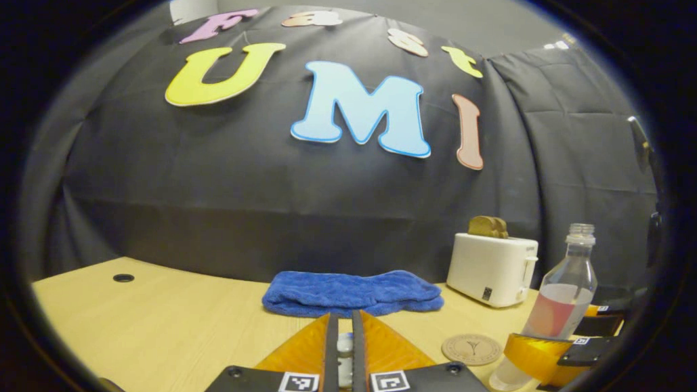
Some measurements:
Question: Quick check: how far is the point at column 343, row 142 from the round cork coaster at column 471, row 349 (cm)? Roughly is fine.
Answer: ~56 cm.

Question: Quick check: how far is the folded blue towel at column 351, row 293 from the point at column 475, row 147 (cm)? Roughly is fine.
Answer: ~65 cm.

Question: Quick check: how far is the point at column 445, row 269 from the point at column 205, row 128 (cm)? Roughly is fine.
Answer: ~81 cm.

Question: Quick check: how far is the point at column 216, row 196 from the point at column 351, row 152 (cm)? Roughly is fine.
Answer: ~35 cm.

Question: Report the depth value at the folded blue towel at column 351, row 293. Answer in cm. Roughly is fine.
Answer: ~37 cm.

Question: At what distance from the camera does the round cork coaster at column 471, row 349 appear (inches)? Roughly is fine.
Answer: ~8 in.

